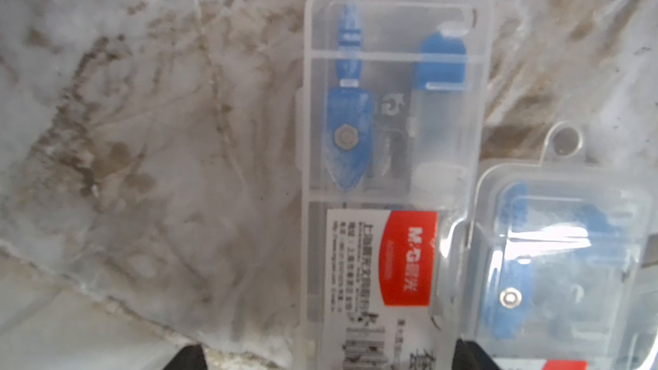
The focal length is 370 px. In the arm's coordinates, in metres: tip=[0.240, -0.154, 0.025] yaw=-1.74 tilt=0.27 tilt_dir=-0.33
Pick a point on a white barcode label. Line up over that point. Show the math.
White barcode label: at (376, 365)
Going straight down, the gripper lands at: (332, 358)
Error right in the image ≈ 0.012 m
Error up in the image ≈ -0.002 m
Image right, in the arm's axes = (cos(yaw), sin(yaw)) = (cos(-1.74), sin(-1.74)) = (-0.168, -0.986)
Image up, in the arm's axes = (-sin(yaw), cos(yaw)) = (0.986, -0.168)
Move = error right · image right + error up · image up = 0.012 · (-0.168, -0.986) + (-0.002) · (0.986, -0.168) = (-0.004, -0.011) m
New position = tip + move = (0.240, -0.154) + (-0.004, -0.011) = (0.236, -0.165) m
Distance to move = √((-0.004)² + (-0.011)²) = 0.012 m
Lined up already (within 0.02 m)? 0.012 < 0.02, so yes
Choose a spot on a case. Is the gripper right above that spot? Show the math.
Case: at (398, 38)
Going straight down, the gripper lands at: (332, 358)
Error right in the image ≈ 0.018 m
Error up in the image ≈ 0.077 m
Image right, in the arm's axes = (cos(yaw), sin(yaw)) = (cos(-1.74), sin(-1.74)) = (-0.168, -0.986)
Image up, in the arm's axes = (-sin(yaw), cos(yaw)) = (0.986, -0.168)
Move = error right · image right + error up · image up = 0.018 · (-0.168, -0.986) + 0.077 · (0.986, -0.168) = (0.073, -0.031) m
New position = tip + move = (0.240, -0.154) + (0.073, -0.031) = (0.313, -0.185) m
Distance to move = √(0.073² + (-0.031)²) = 0.079 m
Lined up (within 0.02 m)? 0.079 ≥ 0.02, so no
